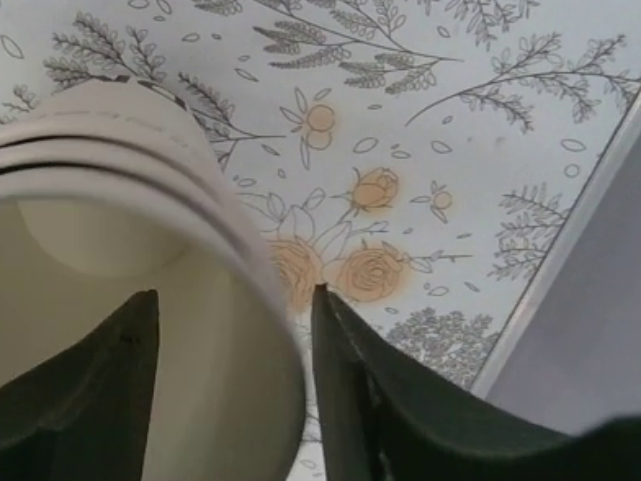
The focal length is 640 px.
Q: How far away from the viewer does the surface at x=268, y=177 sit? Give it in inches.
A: Around 9.9 in.
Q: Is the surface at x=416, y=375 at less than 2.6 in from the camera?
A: no
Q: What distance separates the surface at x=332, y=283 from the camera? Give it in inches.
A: It's roughly 11.1 in from the lens.
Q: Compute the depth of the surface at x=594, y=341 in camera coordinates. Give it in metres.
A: Approximately 0.306 m.
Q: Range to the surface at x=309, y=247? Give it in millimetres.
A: The depth is 270 mm.
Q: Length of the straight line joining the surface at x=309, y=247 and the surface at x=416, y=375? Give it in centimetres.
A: roughly 17.5 cm
